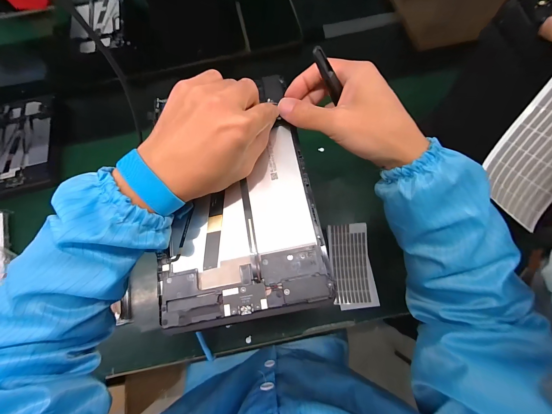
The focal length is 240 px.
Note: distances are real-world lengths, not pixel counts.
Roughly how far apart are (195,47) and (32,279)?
0.656 metres

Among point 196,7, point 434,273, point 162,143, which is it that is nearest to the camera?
point 162,143

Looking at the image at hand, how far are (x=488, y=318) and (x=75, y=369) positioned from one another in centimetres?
40.2

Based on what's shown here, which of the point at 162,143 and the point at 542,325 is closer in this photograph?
the point at 162,143

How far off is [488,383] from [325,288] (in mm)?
165

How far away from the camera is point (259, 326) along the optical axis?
42.5 cm

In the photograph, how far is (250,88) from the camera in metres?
0.197

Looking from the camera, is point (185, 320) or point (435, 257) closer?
point (185, 320)

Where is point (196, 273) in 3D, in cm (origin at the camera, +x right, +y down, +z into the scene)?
(-6.9, 5.8, 20.6)

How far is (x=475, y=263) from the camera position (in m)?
0.217

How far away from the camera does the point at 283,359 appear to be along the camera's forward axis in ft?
1.468

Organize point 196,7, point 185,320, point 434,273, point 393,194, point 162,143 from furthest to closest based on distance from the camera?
point 196,7 > point 434,273 > point 393,194 > point 185,320 > point 162,143

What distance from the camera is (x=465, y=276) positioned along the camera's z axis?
9.46 inches

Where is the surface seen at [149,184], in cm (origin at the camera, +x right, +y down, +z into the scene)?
(-9.2, -1.6, 17.4)

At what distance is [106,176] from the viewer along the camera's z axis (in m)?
0.175

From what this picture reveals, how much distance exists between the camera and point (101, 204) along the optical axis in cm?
17.0

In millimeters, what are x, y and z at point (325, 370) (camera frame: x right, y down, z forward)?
(79, 260, 377)

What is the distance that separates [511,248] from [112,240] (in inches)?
13.22

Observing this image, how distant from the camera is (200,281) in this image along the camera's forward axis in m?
0.205

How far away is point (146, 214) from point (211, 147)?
0.069 metres

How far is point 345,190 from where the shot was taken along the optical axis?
52.4 cm

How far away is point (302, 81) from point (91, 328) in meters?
0.316

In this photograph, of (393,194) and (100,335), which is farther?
(100,335)
